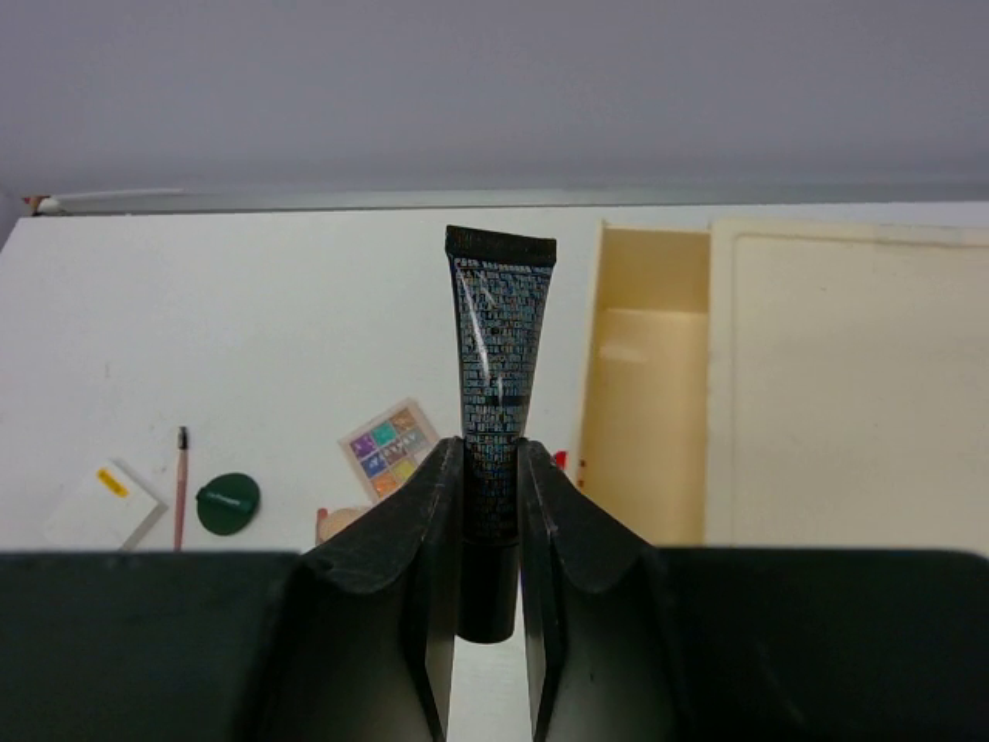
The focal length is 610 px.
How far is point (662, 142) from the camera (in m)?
0.553
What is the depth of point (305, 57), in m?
0.500
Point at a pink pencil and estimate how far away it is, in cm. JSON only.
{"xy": [183, 433], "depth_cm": 53.3}
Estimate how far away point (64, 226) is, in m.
0.679
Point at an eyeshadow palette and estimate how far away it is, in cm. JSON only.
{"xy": [382, 452], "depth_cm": 49.8}
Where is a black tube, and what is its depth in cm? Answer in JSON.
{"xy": [499, 271], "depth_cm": 14.0}
